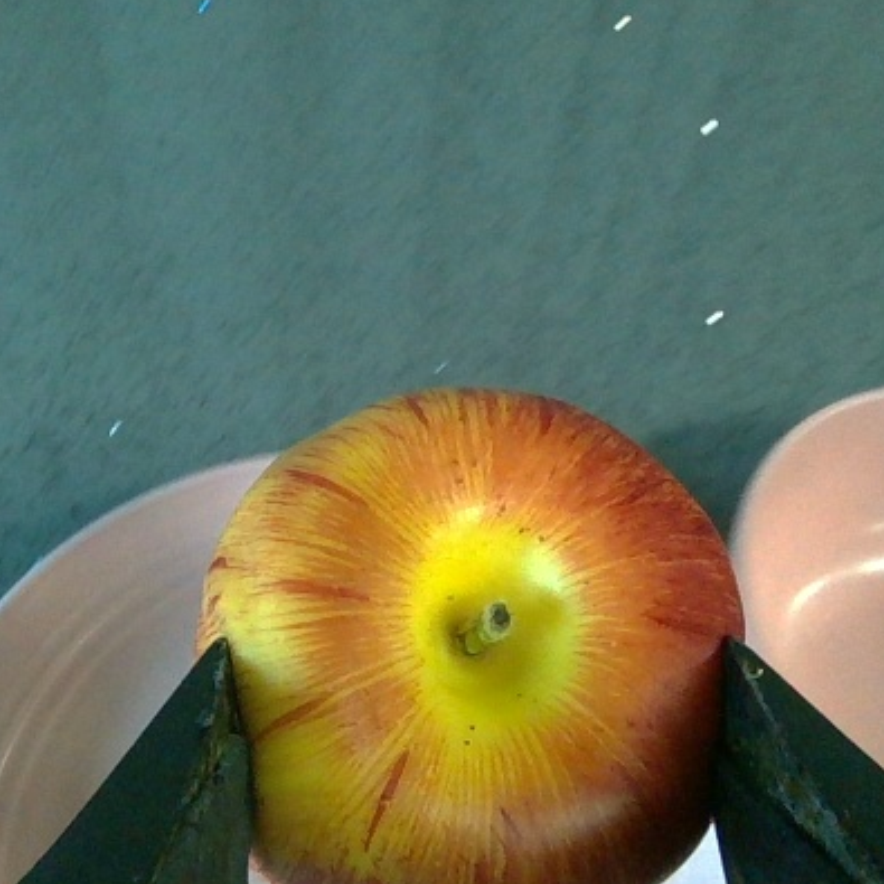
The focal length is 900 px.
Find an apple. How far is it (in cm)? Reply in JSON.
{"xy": [475, 607], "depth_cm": 9.7}
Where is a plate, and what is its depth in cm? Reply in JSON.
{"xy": [81, 652], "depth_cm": 23.0}
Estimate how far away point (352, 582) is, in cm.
9.3
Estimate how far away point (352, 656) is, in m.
0.09
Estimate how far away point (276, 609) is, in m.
0.09
